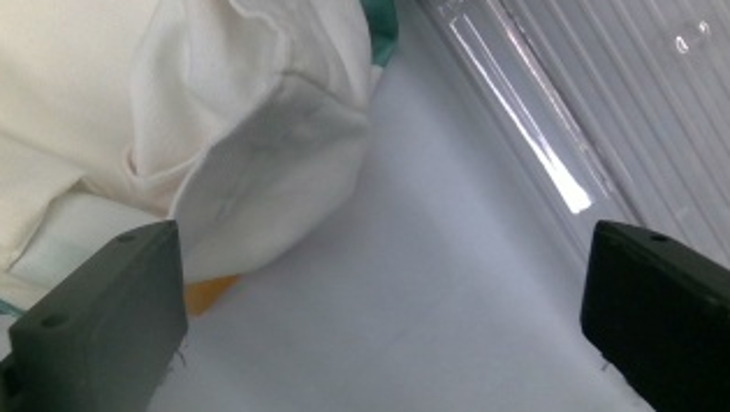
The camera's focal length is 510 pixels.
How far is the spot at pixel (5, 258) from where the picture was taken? 0.15 meters
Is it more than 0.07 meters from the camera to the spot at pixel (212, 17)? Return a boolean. True
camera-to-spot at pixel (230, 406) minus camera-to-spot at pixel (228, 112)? 0.08 meters
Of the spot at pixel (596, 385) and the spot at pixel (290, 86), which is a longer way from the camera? The spot at pixel (596, 385)
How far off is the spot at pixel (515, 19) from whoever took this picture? 0.20 meters
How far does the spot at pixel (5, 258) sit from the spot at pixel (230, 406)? 0.13 meters
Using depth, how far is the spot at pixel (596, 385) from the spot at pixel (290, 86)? 0.21 meters
